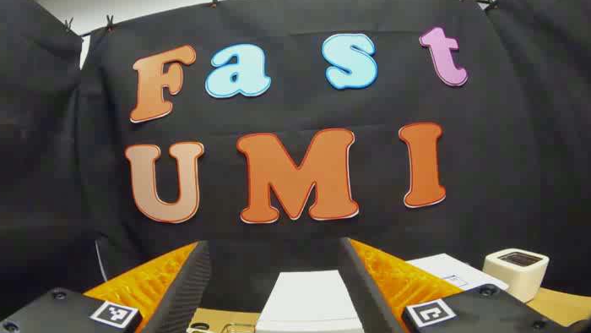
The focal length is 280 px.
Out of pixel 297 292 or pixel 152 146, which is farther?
pixel 152 146

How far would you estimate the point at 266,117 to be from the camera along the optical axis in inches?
32.35

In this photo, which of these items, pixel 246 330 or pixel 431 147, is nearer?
pixel 246 330

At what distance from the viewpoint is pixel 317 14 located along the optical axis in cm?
87.2

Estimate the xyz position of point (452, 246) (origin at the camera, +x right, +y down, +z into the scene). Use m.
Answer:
(0.509, 0.310, 0.737)

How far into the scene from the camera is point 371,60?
83.3cm

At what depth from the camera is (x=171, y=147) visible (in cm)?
80.9

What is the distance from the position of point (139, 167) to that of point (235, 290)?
573mm

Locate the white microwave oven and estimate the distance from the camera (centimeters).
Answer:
[311,331], 33.4 centimeters

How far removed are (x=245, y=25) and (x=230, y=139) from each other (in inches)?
20.06

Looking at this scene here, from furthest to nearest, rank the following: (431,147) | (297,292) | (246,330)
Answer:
(431,147) > (246,330) > (297,292)

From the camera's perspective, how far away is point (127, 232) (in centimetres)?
83.0

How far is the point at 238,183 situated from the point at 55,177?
658 millimetres

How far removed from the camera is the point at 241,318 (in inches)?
30.37

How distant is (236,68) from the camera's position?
83.9 cm

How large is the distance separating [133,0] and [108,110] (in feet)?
3.937

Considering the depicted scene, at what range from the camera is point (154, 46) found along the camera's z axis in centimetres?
86.7

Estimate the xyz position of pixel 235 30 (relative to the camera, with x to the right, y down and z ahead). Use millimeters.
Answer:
(-217, -573, 874)
